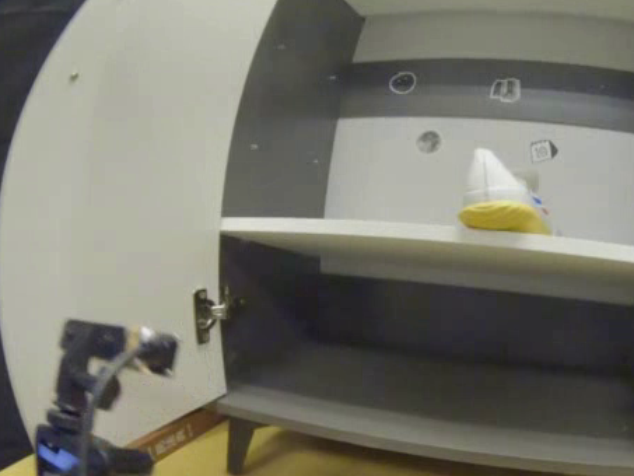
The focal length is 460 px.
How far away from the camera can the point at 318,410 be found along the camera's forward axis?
1.379 ft

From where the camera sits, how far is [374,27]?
748mm

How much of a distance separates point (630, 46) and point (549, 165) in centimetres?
27.8

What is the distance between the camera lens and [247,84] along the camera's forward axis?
522 mm

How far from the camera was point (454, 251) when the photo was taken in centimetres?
41.9

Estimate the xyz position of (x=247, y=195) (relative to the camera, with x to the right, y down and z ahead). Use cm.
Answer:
(-9.0, -6.1, 55.7)

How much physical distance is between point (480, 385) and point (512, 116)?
452 mm

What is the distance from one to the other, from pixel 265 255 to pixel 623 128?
1.780 feet

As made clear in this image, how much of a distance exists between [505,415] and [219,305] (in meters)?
0.335

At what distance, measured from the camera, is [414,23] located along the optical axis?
28.10 inches

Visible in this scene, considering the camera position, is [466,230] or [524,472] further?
[524,472]

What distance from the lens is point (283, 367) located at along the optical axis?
0.563 meters

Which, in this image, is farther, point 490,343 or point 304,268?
point 304,268

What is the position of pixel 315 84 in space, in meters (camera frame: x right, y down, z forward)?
(-0.026, -0.266, 0.667)

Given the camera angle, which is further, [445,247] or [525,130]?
[525,130]

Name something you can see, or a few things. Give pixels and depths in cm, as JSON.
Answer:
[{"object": "yellow sole", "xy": [503, 216], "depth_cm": 33.7}]

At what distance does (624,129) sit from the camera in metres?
0.537

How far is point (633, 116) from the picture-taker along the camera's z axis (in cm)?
53.1
